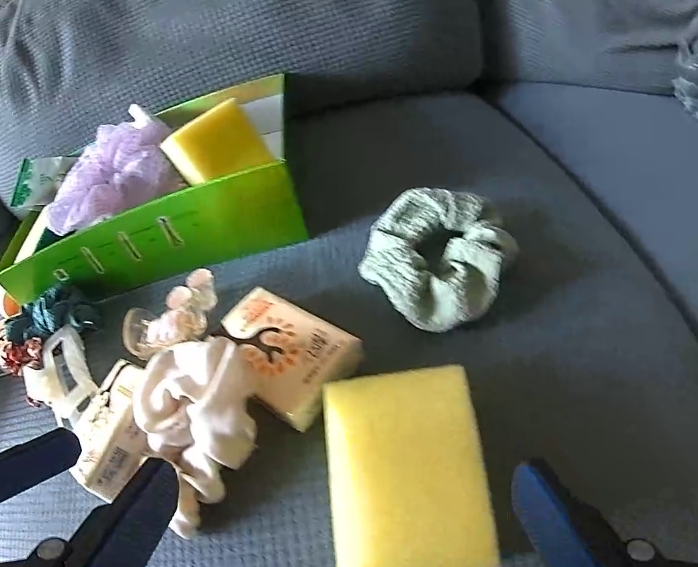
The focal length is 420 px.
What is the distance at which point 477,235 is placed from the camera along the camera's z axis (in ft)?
0.795

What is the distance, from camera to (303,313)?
0.219 meters

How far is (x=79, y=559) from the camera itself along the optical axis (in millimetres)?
54

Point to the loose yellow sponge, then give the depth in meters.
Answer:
(405, 471), 0.150 meters

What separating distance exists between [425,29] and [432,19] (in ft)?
0.050

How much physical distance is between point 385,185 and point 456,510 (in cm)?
25.8

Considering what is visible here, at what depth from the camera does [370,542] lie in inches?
5.26

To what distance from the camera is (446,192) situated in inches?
10.28

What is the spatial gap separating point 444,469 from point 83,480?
0.176 metres

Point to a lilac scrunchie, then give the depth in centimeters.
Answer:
[110, 175], 29.1 centimeters

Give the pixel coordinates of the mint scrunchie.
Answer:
(440, 257)

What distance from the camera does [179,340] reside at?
0.695ft

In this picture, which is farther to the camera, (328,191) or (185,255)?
(328,191)

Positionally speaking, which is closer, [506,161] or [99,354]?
[99,354]

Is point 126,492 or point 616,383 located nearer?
point 126,492

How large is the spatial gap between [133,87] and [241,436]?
385mm

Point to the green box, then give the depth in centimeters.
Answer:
[171, 237], 27.5 centimeters

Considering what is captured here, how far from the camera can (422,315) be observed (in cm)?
21.7

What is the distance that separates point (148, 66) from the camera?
1.171 ft

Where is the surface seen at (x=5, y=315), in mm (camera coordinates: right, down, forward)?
(-326, 15, 294)

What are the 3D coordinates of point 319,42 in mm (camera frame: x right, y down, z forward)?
(-29, -252, 377)

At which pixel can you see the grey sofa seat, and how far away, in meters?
(614, 377), 0.195 meters
